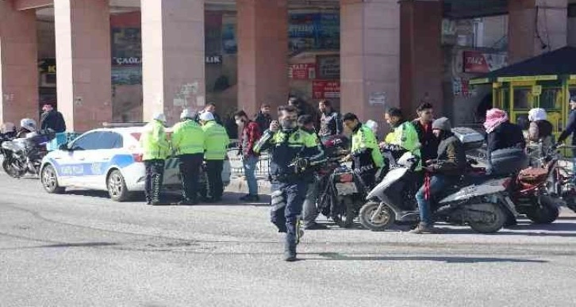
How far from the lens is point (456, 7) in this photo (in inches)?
1259

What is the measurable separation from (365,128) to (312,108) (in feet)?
72.2

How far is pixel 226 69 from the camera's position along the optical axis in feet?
123

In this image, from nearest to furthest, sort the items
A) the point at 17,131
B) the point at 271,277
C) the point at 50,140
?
the point at 271,277
the point at 50,140
the point at 17,131

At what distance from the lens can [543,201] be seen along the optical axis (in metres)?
12.0

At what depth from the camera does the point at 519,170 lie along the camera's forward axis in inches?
455

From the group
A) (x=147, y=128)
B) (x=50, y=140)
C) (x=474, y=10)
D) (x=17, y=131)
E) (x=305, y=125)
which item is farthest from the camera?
(x=474, y=10)

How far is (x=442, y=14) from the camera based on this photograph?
3111 centimetres

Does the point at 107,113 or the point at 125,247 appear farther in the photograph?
the point at 107,113

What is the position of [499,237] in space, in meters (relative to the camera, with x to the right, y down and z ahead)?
(2.76, 1.10, 11.04)

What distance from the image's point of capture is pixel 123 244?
34.9 ft

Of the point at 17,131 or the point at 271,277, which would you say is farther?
the point at 17,131

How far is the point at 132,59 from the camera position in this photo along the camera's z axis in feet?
122

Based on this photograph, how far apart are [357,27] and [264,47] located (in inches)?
239

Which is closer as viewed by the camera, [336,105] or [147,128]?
[147,128]

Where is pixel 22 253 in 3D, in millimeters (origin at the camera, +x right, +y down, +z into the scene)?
(-3130, 1179, 9969)

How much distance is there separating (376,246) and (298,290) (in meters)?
2.70

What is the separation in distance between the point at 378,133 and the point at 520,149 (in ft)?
37.3

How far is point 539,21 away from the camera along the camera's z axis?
25.0 meters

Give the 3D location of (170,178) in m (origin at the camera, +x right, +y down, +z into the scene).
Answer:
(-2.10, 0.46, 15.18)

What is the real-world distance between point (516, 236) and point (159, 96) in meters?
13.1

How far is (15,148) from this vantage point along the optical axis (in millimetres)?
20516

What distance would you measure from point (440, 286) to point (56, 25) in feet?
69.9
